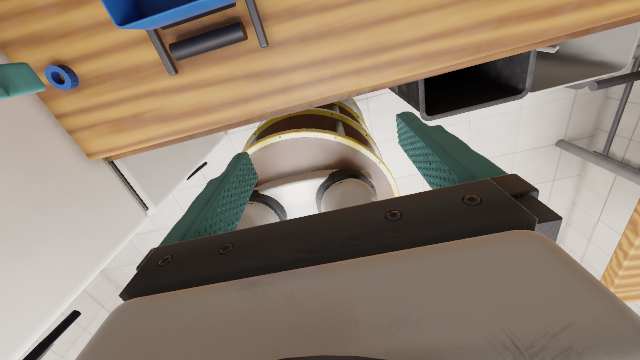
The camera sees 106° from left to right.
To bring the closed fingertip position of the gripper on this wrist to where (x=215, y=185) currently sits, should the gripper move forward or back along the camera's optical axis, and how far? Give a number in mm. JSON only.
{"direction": "back", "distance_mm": 41}

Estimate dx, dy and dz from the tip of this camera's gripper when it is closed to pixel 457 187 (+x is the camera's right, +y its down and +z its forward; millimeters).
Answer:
(38, 26, -113)

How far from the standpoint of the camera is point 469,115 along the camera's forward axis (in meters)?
1.518

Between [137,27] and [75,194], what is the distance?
1.536ft

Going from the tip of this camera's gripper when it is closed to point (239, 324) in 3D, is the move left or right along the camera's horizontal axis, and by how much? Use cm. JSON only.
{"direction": "left", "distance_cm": 1.9}

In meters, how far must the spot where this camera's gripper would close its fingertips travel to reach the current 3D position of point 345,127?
0.705

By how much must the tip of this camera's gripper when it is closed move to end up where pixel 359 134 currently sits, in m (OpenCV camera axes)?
(0.139, -0.139, 0.694)

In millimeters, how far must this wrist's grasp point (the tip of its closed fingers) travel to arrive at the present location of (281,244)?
123

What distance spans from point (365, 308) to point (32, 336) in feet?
2.605

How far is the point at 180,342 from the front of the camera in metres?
0.051

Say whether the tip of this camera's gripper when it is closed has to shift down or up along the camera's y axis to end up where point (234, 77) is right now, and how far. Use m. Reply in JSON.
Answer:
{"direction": "up", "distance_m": 0.214}

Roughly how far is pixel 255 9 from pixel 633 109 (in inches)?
79.85

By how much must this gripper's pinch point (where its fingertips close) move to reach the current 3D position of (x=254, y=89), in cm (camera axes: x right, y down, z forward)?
(-15.8, -19.1, 39.9)

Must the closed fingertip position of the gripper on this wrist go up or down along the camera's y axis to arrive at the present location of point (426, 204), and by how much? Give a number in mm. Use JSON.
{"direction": "down", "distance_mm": 31}

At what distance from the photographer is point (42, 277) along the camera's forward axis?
0.527m

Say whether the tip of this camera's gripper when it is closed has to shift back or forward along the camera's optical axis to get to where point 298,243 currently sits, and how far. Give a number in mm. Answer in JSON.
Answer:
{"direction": "back", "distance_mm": 116}

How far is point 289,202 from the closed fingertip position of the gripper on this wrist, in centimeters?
52.5

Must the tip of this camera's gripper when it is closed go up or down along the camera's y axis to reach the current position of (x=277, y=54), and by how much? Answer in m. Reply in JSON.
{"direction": "up", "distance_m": 0.255}

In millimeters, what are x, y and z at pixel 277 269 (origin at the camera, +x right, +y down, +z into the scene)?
(-11, 23, 64)

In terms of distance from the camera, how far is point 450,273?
0.160 feet
